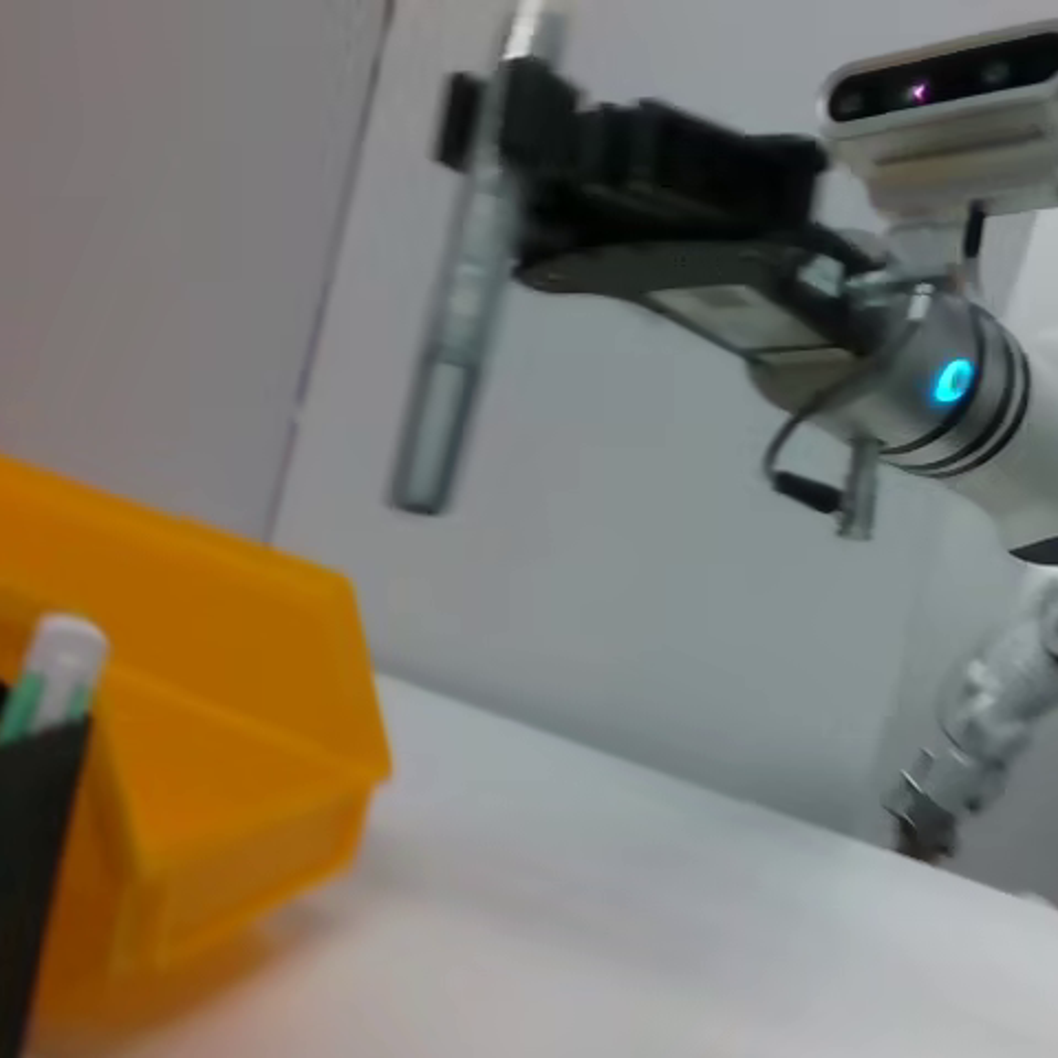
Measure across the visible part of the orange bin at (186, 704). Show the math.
Actual span: about 18.9 cm
Edge pixels: (77, 482), (250, 959)
Apparent span = sqrt((250 - 77)^2 + (959 - 482)^2) = 507 px
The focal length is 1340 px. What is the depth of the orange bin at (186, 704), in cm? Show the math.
Distance from the camera = focal length * actual span / apparent span = 1340 * 18.9 / 507 = 50.0 cm
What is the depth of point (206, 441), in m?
0.753
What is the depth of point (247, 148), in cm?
70.7
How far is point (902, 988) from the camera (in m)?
0.567
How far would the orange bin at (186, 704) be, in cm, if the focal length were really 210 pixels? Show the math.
Distance from the camera = focal length * actual span / apparent span = 210 * 18.9 / 507 = 7.8 cm
